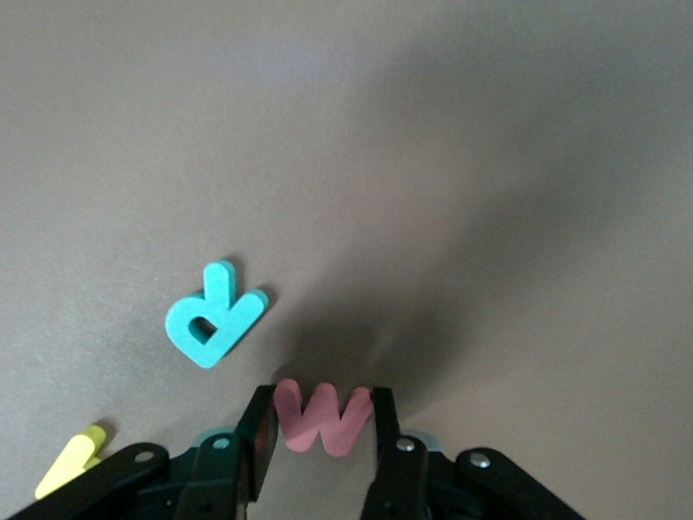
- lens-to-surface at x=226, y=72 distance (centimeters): 14.5
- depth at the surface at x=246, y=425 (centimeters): 13.2
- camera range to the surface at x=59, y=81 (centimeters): 14.4
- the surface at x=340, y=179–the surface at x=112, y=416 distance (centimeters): 12.5
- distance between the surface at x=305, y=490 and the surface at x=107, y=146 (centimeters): 14.9
